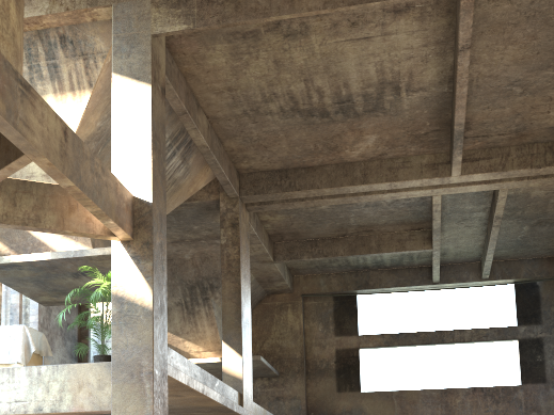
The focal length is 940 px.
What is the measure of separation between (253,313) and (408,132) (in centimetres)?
1165

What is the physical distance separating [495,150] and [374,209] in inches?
168

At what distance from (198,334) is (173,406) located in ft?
32.1

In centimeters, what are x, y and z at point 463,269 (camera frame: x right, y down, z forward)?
(562, 191, 2906)

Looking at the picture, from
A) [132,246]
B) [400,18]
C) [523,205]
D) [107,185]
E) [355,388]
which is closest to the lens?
[107,185]

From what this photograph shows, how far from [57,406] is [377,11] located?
7674 millimetres

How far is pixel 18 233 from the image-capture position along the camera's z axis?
638 inches

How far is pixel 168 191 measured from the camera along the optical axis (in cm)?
1956

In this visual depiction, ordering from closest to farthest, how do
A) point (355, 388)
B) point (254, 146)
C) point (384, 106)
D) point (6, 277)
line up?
1. point (6, 277)
2. point (384, 106)
3. point (254, 146)
4. point (355, 388)

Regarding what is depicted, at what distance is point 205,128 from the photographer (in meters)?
18.2

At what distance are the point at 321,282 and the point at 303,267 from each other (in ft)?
3.57

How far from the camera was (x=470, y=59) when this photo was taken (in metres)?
16.8

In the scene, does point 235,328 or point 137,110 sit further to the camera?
point 235,328

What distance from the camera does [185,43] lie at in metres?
15.7

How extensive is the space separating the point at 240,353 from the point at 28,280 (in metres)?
5.20

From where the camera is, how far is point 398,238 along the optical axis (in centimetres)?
2581

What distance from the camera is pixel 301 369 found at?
28.8 m

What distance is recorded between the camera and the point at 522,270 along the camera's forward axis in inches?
1133

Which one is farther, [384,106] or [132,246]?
[384,106]

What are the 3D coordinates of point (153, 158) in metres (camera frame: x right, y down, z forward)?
(-1.78, -0.70, 13.65)

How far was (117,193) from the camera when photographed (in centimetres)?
1276

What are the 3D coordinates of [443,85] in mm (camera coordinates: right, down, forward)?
(2931, -2102, 17667)
